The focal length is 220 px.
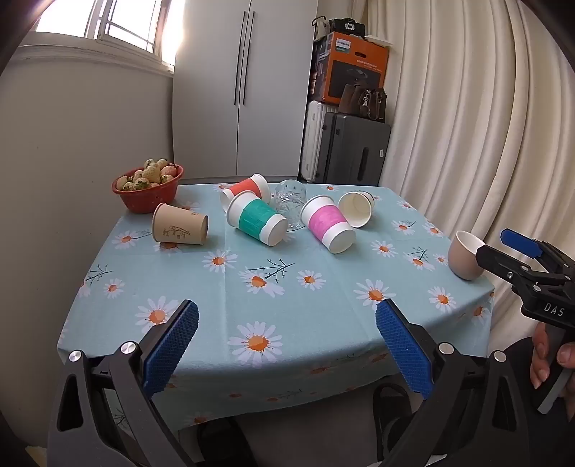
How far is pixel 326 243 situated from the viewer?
367 millimetres

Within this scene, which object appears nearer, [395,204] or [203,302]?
[203,302]

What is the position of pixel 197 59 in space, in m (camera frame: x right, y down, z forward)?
(-0.643, -1.272, 1.075)

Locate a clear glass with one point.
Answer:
[289, 203]

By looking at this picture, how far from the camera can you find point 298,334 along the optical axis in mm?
247

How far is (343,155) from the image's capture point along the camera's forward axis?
124.6cm

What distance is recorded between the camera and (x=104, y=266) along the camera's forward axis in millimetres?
284

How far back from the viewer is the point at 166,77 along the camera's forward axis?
1037 mm

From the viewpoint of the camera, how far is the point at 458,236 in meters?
0.347

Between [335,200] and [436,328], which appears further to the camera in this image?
[335,200]

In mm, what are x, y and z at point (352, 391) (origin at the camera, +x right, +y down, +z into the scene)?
(188, 447, 530)

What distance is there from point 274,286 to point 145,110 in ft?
4.134

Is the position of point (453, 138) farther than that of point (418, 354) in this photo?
Yes

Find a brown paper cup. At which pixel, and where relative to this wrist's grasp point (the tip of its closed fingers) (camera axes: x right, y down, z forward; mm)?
(180, 225), offset (-175, -60, 198)

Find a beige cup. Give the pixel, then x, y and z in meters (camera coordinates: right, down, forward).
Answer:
(465, 259), at (0.335, 0.035, 0.322)

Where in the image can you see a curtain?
(485, 126)

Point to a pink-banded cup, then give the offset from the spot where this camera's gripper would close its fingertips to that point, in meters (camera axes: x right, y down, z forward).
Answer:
[327,225], offset (0.065, -0.060, 0.236)

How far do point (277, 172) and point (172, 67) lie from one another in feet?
4.032

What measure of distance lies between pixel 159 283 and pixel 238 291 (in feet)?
0.399

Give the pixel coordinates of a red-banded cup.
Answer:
(247, 186)

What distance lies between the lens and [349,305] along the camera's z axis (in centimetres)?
29.0

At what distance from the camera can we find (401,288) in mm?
325

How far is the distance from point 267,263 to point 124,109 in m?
1.008
